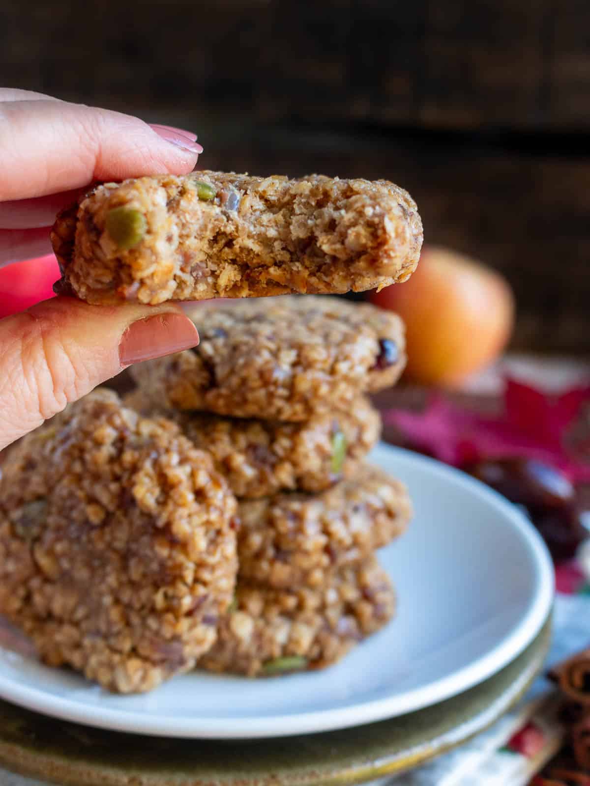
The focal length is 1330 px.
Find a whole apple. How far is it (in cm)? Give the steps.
Location: (451, 317)
Edge pixels: (451, 251), (451, 386)
Size in the image = 386 − 251 = 135 px
Real size ≈ 6.1 cm
Distance from the camera = focal length × real size ÷ size in the image = 1330 × 6.1 ÷ 135 = 60.1 cm
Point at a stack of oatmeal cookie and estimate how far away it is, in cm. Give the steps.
Location: (293, 469)
Edge pixels: (274, 299), (314, 667)
Size in the image = √((314 − 274)² + (667 − 299)²) = 370 px
Real size ≈ 9.1 cm
Distance from the camera = focal length × real size ÷ size in the image = 1330 × 9.1 ÷ 370 = 32.7 cm
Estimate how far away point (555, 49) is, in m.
0.659
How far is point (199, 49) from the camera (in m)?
0.667
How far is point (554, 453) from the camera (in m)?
0.467
